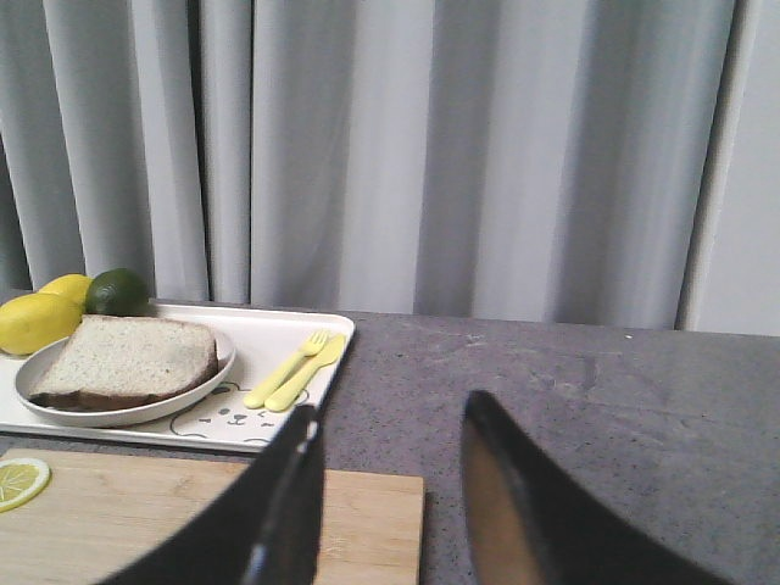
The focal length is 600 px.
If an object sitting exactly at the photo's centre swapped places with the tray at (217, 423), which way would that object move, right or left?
left
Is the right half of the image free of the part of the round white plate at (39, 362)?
yes
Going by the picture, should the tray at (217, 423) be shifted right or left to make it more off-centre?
left
